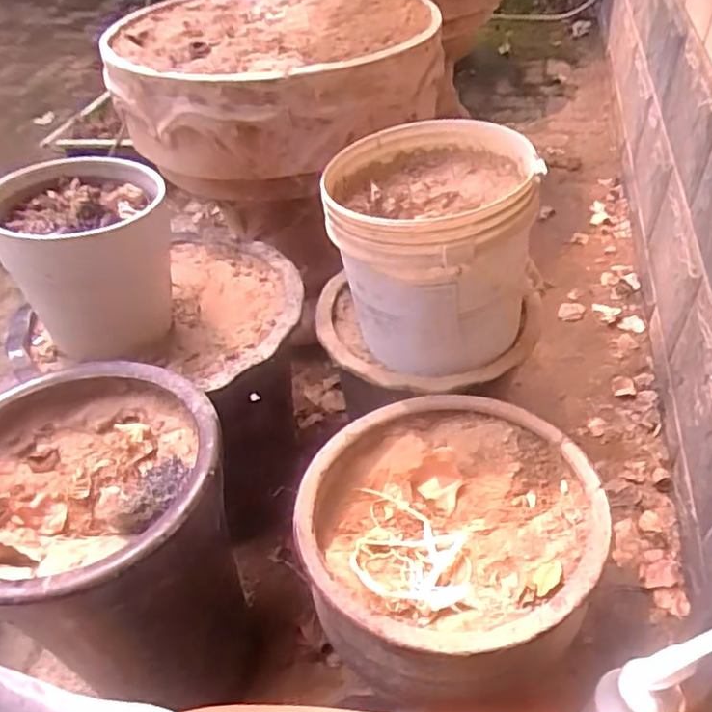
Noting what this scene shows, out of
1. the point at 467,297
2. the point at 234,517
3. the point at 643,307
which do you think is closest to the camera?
the point at 467,297

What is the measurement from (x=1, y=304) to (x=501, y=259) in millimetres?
1318

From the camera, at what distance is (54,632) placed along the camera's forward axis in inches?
21.60

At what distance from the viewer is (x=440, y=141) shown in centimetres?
86.2

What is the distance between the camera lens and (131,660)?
0.61 meters

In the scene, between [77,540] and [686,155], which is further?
[686,155]

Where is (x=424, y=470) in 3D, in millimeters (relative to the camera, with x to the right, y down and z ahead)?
(82, 138, 760)

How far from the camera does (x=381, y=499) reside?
29.65 inches

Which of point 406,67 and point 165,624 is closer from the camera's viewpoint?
point 165,624

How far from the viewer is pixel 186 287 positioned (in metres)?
0.98

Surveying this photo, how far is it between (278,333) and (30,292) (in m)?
0.30

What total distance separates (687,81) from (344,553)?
1145mm

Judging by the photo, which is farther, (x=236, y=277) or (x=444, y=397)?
(x=236, y=277)

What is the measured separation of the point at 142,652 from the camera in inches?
24.18

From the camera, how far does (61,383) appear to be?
714 mm

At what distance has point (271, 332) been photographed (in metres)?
0.86

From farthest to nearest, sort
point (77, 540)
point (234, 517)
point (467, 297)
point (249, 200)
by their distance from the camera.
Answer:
point (249, 200), point (234, 517), point (467, 297), point (77, 540)

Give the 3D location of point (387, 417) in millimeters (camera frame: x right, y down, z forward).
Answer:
(39, 77, 790)

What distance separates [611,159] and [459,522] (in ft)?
5.19

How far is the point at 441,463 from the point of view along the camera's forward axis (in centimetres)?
74.6

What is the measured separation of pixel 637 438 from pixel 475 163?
0.61 metres

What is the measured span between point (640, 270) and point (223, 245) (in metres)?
0.95

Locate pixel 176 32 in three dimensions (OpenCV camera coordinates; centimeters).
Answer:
(-31.3, -56.0, 118.4)
